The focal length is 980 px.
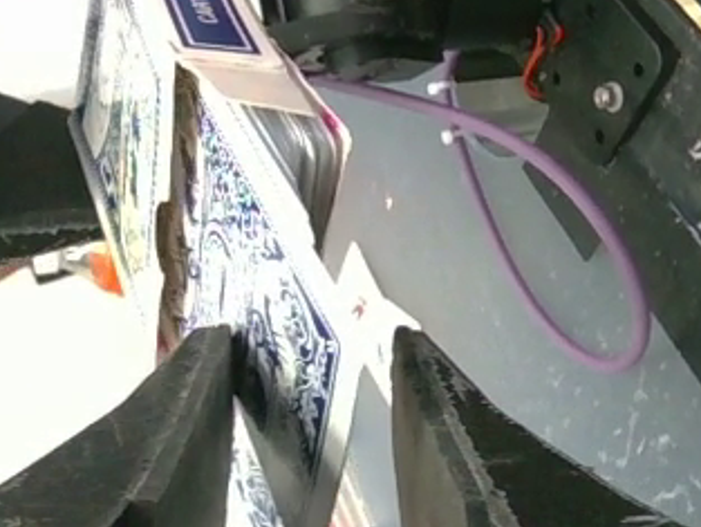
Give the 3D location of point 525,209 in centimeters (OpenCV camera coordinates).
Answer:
(9.3, -2.9, 52.1)

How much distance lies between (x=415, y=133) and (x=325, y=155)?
479mm

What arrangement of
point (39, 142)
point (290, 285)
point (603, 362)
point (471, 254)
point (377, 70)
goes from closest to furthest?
1. point (290, 285)
2. point (39, 142)
3. point (377, 70)
4. point (603, 362)
5. point (471, 254)

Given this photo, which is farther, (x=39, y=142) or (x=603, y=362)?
(x=603, y=362)

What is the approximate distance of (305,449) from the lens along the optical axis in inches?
4.96

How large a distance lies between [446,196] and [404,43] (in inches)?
7.37

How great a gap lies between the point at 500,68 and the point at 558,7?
0.05m

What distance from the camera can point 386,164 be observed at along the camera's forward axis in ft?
2.14

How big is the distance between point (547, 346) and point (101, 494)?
458 millimetres

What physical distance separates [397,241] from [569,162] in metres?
0.20

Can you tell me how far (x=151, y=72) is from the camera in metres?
0.17

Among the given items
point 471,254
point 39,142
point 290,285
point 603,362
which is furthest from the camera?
point 471,254

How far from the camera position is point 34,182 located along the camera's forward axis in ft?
0.69

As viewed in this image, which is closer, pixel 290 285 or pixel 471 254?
pixel 290 285

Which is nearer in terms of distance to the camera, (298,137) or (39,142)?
(298,137)

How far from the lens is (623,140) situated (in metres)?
0.44

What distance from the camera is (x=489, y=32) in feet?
1.48

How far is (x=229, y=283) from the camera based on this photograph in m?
0.15

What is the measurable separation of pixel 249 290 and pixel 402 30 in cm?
28.6

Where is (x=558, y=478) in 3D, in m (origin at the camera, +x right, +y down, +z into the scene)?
(0.019, 0.019, 0.089)

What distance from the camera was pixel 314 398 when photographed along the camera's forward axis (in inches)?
4.89

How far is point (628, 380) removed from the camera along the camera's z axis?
46.8 cm

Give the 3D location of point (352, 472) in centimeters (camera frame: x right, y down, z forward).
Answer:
(0.1, 17.0, 80.7)
